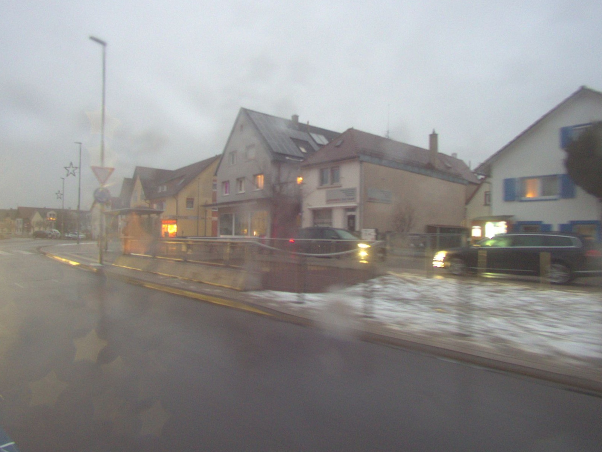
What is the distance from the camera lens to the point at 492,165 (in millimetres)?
20931

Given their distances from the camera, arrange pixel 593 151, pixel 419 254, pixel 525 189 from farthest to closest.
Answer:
1. pixel 419 254
2. pixel 525 189
3. pixel 593 151

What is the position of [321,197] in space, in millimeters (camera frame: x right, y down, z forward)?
(1464, -2007, 27915)

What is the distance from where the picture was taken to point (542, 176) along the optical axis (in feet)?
63.5

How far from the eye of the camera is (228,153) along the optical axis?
37171 millimetres

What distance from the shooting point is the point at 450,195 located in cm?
3368

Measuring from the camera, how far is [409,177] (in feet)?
94.9

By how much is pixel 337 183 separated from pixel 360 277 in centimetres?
1548

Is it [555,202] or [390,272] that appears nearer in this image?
[390,272]

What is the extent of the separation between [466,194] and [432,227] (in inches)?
319

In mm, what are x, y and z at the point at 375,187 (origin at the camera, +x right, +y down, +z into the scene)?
(5046, -2589, 26181)

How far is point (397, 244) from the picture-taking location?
2773 centimetres

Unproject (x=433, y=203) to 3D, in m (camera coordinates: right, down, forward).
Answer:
(10.72, -1.78, 31.52)

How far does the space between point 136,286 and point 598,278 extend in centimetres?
1220

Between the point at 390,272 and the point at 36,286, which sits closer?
the point at 36,286

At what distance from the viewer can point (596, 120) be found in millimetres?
17164

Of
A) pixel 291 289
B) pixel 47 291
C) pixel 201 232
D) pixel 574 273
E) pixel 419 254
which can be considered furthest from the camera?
pixel 201 232

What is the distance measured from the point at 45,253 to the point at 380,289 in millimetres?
21204

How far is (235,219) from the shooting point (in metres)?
36.4

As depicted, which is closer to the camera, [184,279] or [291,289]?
[184,279]

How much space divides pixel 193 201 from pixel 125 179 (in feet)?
124

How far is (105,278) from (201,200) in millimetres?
41704

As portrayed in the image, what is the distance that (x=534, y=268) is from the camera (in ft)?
37.6
